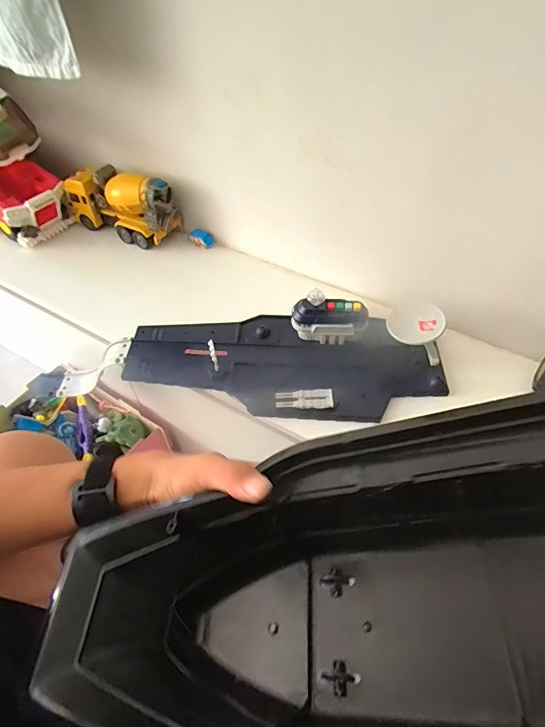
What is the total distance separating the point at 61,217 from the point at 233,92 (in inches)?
18.02

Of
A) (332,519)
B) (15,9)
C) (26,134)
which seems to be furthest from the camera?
(26,134)

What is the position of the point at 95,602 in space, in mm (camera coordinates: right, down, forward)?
(-126, 169, 295)

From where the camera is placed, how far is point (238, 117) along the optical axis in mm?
696

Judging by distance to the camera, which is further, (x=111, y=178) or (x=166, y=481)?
(x=111, y=178)

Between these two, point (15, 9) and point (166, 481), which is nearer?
point (166, 481)

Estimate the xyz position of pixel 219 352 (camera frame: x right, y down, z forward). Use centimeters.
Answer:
(-8.9, -1.9, 70.6)

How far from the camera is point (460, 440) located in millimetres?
233

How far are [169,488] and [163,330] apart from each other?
497 millimetres

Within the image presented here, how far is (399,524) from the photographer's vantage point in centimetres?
27.1

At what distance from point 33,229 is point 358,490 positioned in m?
0.928

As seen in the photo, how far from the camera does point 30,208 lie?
2.748 ft

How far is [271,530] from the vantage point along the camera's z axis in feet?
0.969

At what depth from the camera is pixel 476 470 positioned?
23.0 centimetres

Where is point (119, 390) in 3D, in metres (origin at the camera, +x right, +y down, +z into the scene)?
(-0.333, 0.059, 0.909)

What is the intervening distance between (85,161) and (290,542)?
1147 mm

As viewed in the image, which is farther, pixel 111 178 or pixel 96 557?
pixel 111 178

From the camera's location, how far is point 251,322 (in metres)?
0.768

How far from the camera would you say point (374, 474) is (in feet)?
0.826

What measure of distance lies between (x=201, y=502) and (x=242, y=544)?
53mm

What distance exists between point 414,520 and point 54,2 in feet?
2.570

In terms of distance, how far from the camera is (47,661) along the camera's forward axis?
272 mm

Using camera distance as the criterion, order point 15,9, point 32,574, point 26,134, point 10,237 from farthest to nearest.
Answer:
point 10,237 → point 26,134 → point 15,9 → point 32,574
